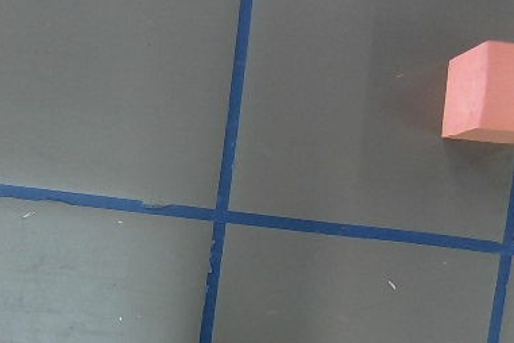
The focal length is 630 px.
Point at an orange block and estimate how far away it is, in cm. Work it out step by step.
Position in the image: (503, 83)
Edge pixels: (498, 142), (507, 42)
Size in pixels = sqrt((507 - 498)**2 + (142 - 42)**2) = 100 px
Actual size ~ 7.4 cm
Depth = focal length * actual size / size in pixels = 630 * 7.4 / 100 = 46.6 cm
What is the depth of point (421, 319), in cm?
52.3
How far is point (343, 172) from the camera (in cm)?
50.9
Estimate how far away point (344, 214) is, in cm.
51.2
